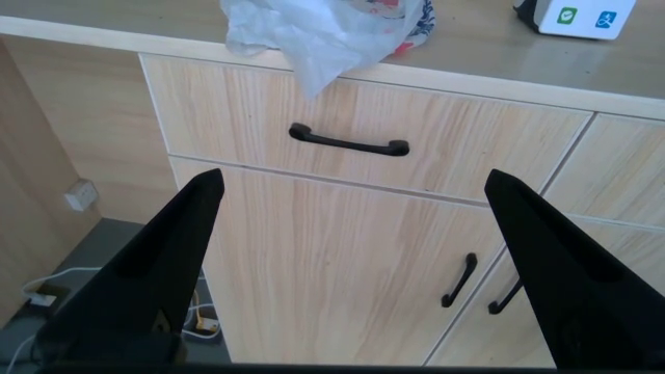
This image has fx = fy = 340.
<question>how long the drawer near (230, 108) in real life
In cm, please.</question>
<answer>~43 centimeters</answer>
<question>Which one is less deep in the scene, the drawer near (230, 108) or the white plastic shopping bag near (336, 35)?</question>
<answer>The white plastic shopping bag</answer>
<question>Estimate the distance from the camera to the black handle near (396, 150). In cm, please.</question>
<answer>~35 centimeters</answer>
